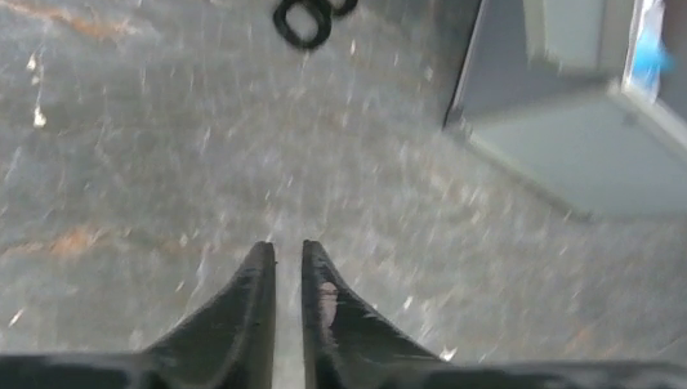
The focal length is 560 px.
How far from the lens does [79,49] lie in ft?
0.799

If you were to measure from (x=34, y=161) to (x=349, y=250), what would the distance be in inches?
6.69

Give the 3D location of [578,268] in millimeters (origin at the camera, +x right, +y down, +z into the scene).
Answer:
(174, 55, 433)

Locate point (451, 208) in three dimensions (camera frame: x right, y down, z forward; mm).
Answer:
(68, 9, 365)

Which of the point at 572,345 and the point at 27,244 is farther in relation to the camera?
the point at 572,345

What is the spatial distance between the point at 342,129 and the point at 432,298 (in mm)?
119

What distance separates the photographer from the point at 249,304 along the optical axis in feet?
0.325

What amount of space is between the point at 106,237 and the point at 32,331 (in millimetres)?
49

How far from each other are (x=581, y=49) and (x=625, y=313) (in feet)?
0.943

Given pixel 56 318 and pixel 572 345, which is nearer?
pixel 56 318

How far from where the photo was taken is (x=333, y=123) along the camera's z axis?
31.9 centimetres

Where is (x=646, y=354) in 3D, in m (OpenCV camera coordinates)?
(0.244, 0.130, 0.474)

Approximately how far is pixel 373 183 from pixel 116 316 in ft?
0.526

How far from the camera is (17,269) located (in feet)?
0.734

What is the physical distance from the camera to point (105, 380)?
32 mm

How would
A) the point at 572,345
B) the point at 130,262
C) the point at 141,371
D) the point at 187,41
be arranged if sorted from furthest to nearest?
the point at 572,345, the point at 187,41, the point at 130,262, the point at 141,371

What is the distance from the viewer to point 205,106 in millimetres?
276

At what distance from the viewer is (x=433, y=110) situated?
363 millimetres

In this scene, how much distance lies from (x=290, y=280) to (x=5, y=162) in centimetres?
17.5

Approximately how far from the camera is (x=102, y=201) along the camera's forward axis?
24.5 cm

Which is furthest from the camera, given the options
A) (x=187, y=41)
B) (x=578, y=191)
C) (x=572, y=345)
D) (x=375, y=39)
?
(x=572, y=345)

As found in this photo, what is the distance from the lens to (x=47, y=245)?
0.757ft

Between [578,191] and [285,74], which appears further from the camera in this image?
[578,191]
